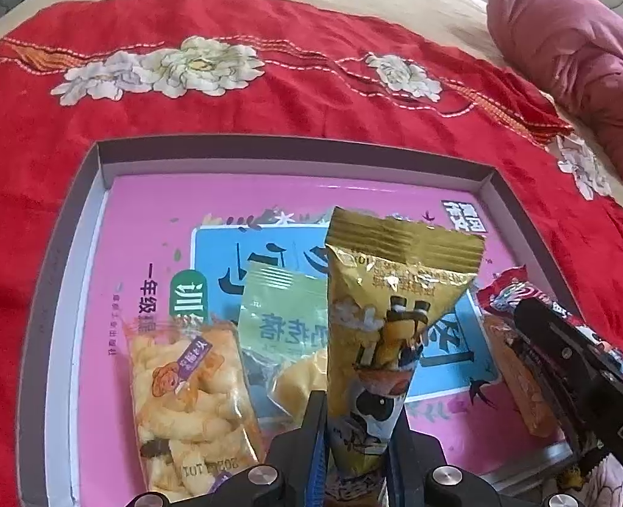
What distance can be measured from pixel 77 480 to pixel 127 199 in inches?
6.37

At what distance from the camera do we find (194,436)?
0.117m

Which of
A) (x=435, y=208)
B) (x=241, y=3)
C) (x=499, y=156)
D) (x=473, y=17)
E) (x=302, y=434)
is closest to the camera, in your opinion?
(x=302, y=434)

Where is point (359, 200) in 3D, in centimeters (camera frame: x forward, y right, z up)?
(25.8, 3.3, 3.7)

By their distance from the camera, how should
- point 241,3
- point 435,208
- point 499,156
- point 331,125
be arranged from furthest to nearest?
point 241,3 > point 499,156 > point 331,125 > point 435,208

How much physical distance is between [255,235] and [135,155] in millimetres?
99

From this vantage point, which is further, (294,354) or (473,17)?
(473,17)

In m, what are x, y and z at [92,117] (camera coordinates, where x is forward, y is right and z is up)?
(0.256, -0.180, 0.115)

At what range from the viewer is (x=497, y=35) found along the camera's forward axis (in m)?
0.624

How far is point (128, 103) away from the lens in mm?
277

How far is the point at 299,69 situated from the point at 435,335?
0.939 ft

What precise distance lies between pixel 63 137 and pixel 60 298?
0.494 ft

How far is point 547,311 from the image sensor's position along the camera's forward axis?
152mm

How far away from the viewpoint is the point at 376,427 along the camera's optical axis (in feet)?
0.273

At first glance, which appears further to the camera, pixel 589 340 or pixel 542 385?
pixel 542 385

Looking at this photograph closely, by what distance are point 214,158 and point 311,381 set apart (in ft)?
0.534

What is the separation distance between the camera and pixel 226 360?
13.7 centimetres

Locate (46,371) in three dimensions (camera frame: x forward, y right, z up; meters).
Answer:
(0.132, -0.121, -0.046)

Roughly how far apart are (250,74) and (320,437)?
1.060 ft

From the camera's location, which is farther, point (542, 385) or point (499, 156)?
point (499, 156)

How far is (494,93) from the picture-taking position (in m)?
0.424

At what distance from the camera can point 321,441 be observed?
0.093m

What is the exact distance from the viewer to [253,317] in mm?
168
